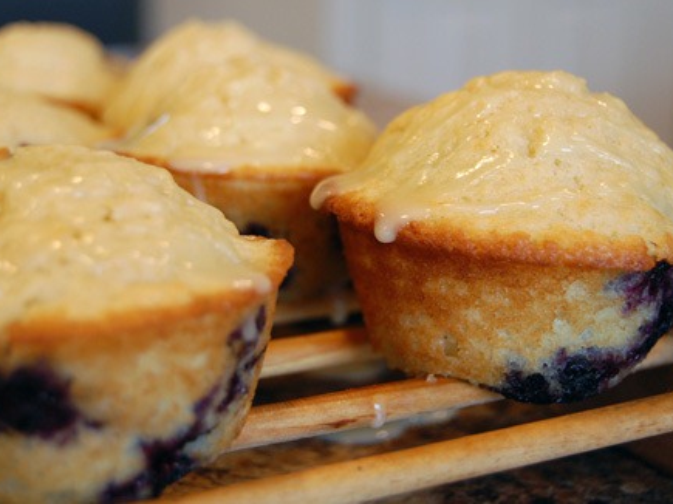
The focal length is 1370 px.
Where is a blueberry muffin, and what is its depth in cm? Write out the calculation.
Pixel: (263, 161)
Endpoints: (192, 71), (350, 291)
Apparent span = √((350 - 192)² + (291 - 71)²) = 271 px
Real span ≈ 6.2 cm
Depth = focal length × real span / apparent span = 1370 × 6.2 / 271 = 31.3 cm
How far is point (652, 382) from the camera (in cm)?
29.1
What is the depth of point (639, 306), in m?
0.26
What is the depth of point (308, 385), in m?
0.30
